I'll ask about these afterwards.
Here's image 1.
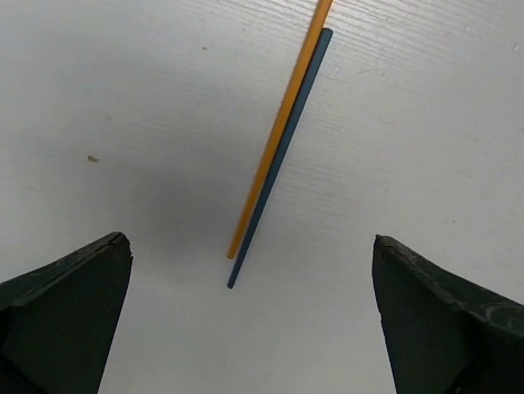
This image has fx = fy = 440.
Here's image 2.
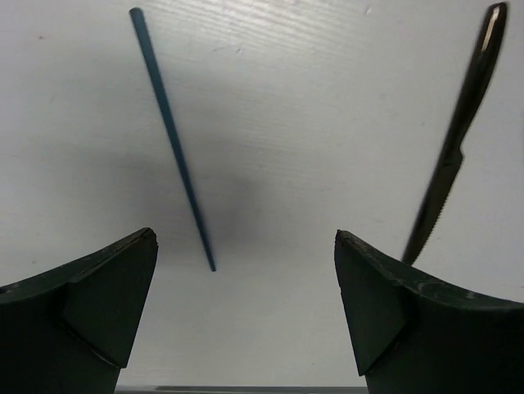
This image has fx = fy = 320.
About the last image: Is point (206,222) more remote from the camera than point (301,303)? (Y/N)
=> N
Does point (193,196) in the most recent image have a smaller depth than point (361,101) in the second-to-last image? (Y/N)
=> Y
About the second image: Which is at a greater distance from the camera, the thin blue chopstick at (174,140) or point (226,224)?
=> point (226,224)
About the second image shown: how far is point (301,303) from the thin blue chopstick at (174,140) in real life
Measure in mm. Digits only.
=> 184
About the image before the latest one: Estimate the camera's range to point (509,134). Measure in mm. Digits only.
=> 288
